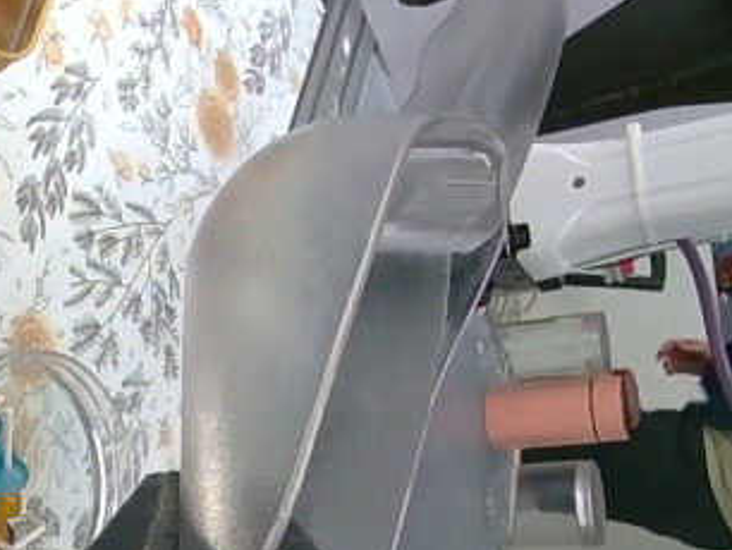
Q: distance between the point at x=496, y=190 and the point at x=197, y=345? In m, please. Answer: 0.066
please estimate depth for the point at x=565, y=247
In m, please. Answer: 0.516
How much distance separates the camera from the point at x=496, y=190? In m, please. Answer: 0.169
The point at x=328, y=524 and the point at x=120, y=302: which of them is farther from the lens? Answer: point at x=120, y=302
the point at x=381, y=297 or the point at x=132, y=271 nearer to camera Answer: point at x=381, y=297
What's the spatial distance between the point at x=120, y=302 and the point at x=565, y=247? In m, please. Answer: 0.235
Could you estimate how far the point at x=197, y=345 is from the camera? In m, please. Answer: 0.126
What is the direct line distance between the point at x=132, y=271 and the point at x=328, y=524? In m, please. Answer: 0.311
